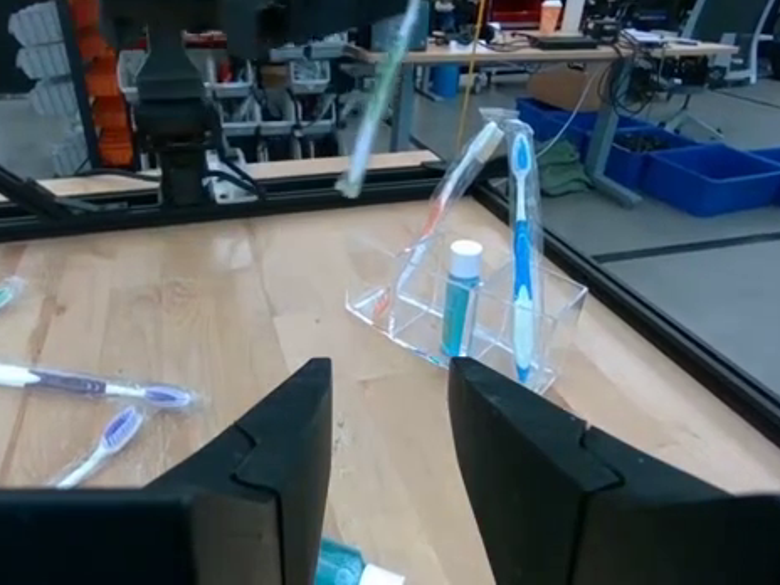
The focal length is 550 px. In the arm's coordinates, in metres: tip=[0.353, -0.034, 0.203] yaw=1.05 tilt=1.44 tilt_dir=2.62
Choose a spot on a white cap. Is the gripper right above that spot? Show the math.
White cap: pixel (466, 259)
Spot straight below the gripper: below the image
Offset right in the image ≈ 0.079 m
Offset up in the image ≈ 0.258 m
Image right, in the arm's axes = (cos(yaw), sin(yaw)) = (cos(1.05), sin(1.05)) = (0.498, 0.867)
Image up, in the arm's axes = (-sin(yaw), cos(yaw)) = (-0.867, 0.498)
Move = offset right × image right + offset up × image up = 0.079 × (0.498, 0.867) + 0.258 × (-0.867, 0.498) = (-0.184, 0.197) m
New position = tip + move = (0.353, -0.034) + (-0.184, 0.197) = (0.169, 0.163) m
Length of the move = √((-0.184)² + 0.197²) = 0.270 m
Lined up (within 0.02 m)? 0.270 ≥ 0.02, so no
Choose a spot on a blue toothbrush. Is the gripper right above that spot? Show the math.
Blue toothbrush: pixel (521, 247)
Spot straight below the gripper: below the image
Offset right in the image ≈ 0.125 m
Offset up in the image ≈ 0.280 m
Image right, in the arm's axes = (cos(yaw), sin(yaw)) = (cos(1.05), sin(1.05)) = (0.498, 0.867)
Image up, in the arm's axes = (-sin(yaw), cos(yaw)) = (-0.867, 0.498)
Move = offset right × image right + offset up × image up = 0.125 × (0.498, 0.867) + 0.280 × (-0.867, 0.498) = (-0.181, 0.248) m
New position = tip + move = (0.353, -0.034) + (-0.181, 0.248) = (0.172, 0.214) m
Length of the move = √((-0.181)² + 0.248²) = 0.307 m
Lined up (within 0.02 m)? 0.307 ≥ 0.02, so no
